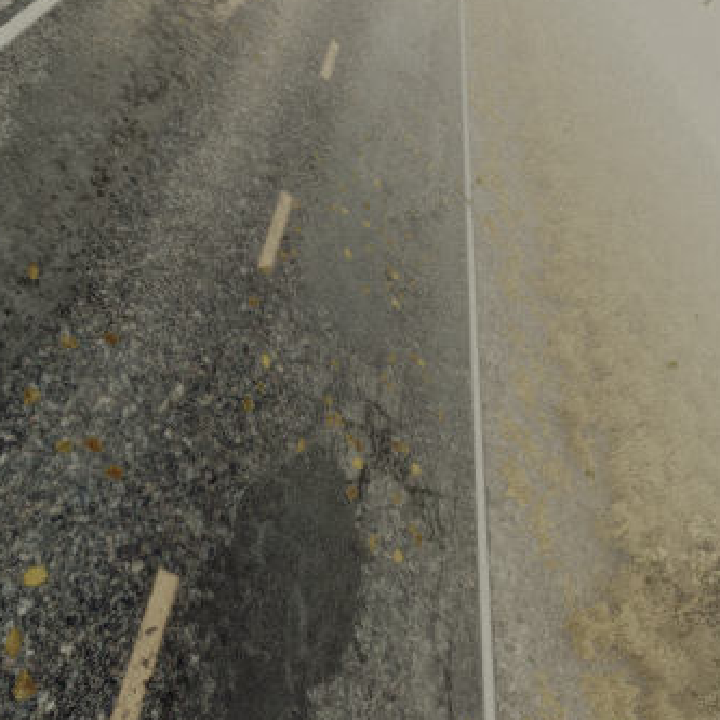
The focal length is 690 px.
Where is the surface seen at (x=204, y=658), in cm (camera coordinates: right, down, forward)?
(-113, 210, 544)

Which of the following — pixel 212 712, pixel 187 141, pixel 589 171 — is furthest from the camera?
pixel 589 171

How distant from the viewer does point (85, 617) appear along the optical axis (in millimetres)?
4989

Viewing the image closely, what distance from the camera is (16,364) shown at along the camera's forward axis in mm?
5407

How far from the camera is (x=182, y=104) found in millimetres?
8235

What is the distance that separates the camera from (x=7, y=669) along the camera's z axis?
15.0ft

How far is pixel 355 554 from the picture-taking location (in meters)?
6.89

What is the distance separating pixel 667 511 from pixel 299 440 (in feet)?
23.6

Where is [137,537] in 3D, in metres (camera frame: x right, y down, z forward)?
(-1.67, 1.28, 5.47)

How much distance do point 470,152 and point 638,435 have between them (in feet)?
21.1

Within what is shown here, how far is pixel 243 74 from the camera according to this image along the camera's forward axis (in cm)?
946

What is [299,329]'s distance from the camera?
305 inches

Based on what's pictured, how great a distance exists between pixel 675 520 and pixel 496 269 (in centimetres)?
491

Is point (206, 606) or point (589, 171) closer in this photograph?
point (206, 606)

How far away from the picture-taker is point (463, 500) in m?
8.49

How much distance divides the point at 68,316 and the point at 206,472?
177 cm

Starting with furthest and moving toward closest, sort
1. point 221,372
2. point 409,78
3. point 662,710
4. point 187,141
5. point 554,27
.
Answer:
point 554,27 > point 409,78 > point 662,710 > point 187,141 > point 221,372

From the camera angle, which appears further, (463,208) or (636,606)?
(463,208)

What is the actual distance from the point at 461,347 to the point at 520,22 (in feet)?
57.0

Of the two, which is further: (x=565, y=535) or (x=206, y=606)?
(x=565, y=535)

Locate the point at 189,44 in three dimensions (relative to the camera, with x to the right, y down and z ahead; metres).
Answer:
(-2.37, -4.38, 8.97)

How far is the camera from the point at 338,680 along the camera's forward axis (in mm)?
6169

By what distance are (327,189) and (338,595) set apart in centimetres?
535
